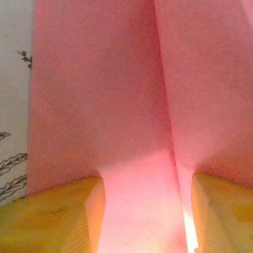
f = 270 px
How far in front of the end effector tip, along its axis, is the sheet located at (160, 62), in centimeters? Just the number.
1.6

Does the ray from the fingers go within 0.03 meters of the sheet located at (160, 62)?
no

